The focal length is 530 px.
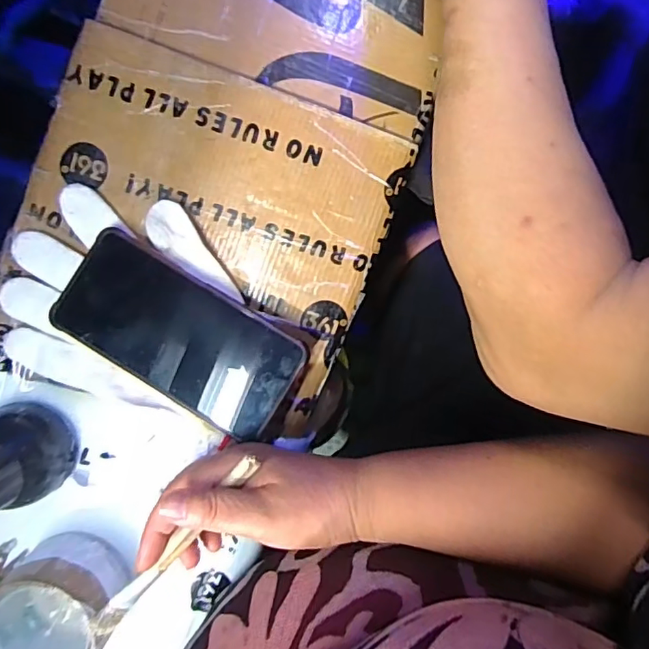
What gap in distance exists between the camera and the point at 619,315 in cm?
21.4

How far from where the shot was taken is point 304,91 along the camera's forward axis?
357mm

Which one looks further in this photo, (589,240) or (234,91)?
(234,91)

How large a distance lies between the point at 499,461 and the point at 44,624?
0.35 metres

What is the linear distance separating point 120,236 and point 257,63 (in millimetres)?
152

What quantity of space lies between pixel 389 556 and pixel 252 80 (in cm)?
32.4

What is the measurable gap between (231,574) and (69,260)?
0.837ft

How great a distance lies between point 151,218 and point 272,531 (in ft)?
0.72

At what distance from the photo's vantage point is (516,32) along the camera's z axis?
21.5cm

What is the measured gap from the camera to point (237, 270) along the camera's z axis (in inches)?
14.93

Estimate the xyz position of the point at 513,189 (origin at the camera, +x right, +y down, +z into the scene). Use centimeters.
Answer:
(8.2, -5.9, 22.4)

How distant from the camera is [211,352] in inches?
14.33

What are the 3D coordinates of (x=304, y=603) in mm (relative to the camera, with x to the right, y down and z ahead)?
(-11, 164, 332)

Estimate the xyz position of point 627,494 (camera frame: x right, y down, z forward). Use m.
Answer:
(0.162, 0.090, 0.286)

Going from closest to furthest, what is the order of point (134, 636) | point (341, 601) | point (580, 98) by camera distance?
1. point (341, 601)
2. point (580, 98)
3. point (134, 636)

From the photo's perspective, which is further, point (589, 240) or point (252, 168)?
point (252, 168)

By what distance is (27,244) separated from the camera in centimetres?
38.0

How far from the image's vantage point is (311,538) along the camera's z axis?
12.14 inches

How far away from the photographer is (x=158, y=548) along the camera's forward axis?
1.072ft

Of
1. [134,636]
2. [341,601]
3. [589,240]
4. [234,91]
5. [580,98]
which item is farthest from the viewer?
[134,636]

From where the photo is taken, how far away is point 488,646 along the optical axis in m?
0.23

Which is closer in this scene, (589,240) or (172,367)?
(589,240)

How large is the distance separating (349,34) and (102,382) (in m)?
0.29
